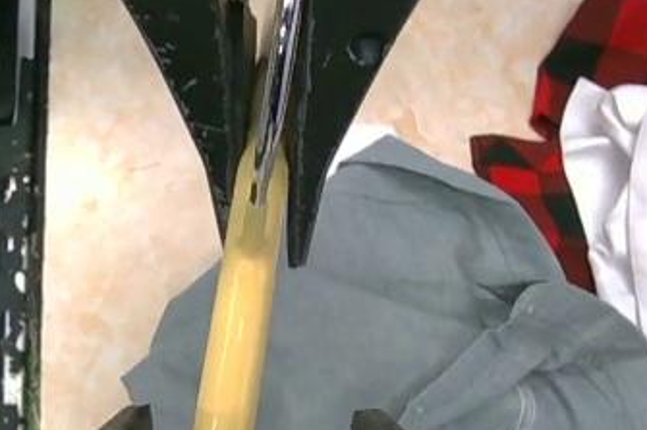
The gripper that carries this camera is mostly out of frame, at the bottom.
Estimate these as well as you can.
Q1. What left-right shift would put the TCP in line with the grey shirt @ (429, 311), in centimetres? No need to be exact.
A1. Right: 9 centimetres

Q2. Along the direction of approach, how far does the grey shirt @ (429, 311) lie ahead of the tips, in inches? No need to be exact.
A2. 7 inches

